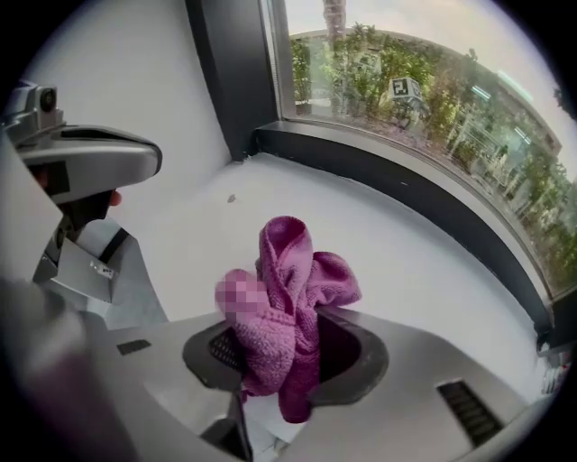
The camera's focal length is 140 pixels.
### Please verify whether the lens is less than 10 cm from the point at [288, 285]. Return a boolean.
true

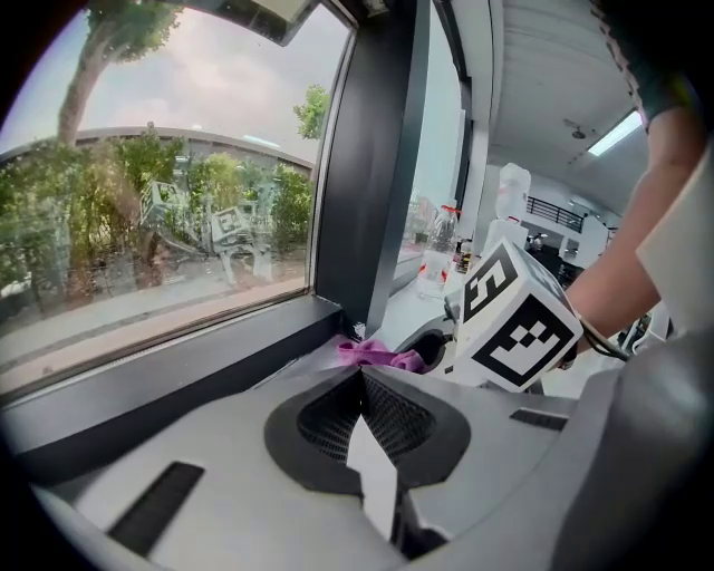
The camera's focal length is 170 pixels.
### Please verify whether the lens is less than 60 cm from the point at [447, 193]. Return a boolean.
false

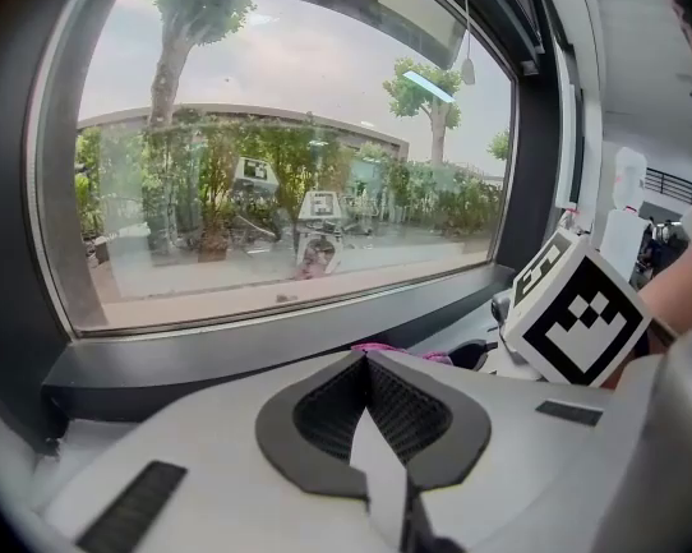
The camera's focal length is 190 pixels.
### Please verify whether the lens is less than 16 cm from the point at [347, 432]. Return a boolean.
true

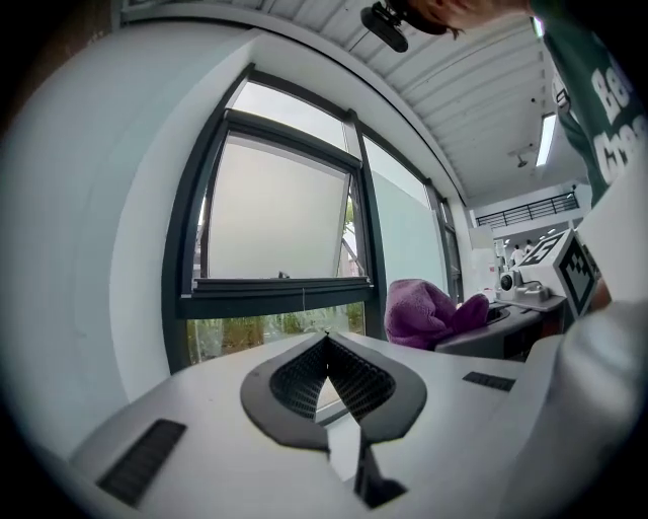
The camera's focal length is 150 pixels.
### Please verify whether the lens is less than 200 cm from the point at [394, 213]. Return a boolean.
true

